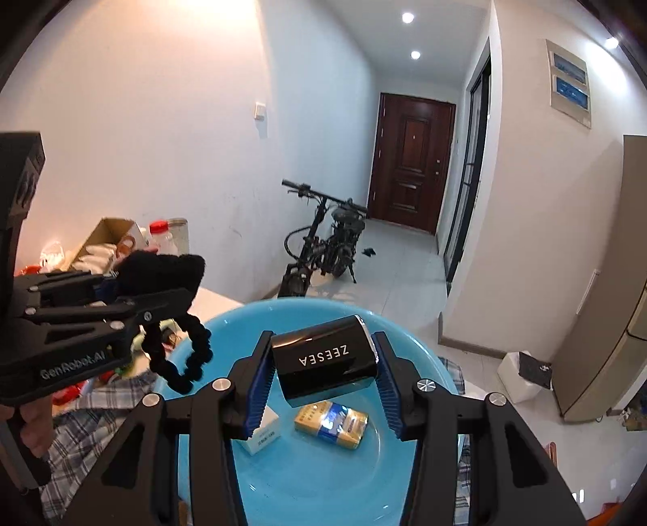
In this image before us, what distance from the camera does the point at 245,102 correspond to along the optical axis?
97.9 cm

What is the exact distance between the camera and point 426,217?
11.780 ft

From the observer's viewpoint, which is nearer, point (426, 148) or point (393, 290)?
point (393, 290)

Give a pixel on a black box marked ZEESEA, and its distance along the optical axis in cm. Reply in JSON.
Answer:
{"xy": [326, 360], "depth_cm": 9.3}

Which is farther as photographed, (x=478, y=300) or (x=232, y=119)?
(x=478, y=300)

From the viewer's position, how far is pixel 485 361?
4.301 feet

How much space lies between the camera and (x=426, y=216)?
3.585 meters

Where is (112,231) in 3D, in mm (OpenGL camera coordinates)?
(-518, 102, -440)

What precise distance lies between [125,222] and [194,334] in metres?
0.477

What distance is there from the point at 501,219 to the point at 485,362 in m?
0.918

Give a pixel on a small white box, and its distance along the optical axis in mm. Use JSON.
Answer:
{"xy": [265, 435], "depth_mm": 229}

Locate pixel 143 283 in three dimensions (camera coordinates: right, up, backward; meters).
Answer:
(-0.101, -0.006, -0.114)

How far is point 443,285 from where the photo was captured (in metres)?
2.229

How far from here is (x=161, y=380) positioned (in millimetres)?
185

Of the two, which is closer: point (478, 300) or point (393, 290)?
point (478, 300)

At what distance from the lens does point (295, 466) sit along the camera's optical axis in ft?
0.739

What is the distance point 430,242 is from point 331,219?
1767 millimetres

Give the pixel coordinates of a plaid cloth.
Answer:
(93, 429)

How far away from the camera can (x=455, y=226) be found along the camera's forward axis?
2.491m

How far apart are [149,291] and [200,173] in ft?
3.311
